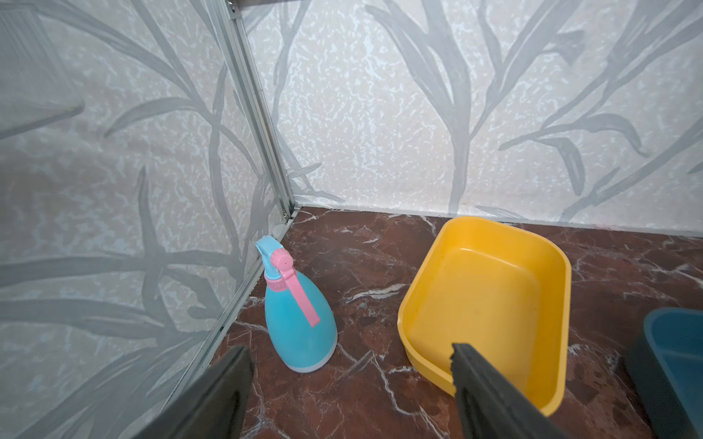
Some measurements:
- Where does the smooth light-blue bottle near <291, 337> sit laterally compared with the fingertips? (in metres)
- 0.066 metres to the left.
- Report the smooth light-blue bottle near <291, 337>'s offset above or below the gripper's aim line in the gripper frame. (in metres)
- 0.151 metres down.
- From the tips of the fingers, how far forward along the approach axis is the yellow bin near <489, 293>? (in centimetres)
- 21.8 centimetres.
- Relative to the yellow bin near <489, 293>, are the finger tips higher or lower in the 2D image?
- Lower.
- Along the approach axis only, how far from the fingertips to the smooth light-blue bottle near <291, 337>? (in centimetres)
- 12.9 centimetres.
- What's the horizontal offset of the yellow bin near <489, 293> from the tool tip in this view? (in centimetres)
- 20.9 centimetres to the right.
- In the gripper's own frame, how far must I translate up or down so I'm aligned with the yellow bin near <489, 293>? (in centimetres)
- 17.3 centimetres down.
